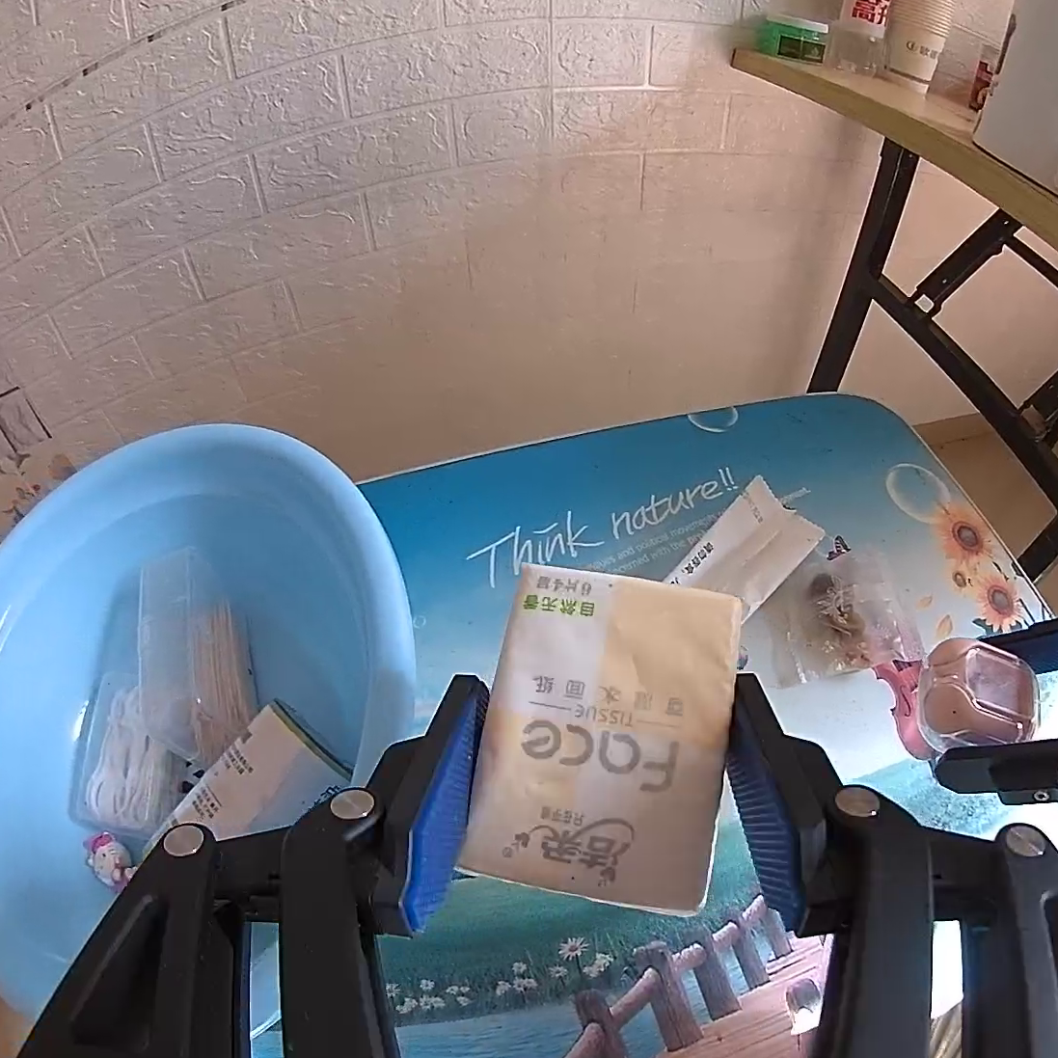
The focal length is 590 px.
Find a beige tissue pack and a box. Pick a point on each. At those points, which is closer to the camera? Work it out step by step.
Beige tissue pack: at (611, 738), depth ≈ 10.2 cm
Box: at (250, 781), depth ≈ 17.2 cm
Compare the depths: 10.2 < 17.2
Closer: beige tissue pack
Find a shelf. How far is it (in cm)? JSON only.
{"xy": [992, 164], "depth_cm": 25.4}
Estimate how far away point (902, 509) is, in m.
0.329
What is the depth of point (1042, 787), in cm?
12.1
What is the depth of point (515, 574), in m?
0.292
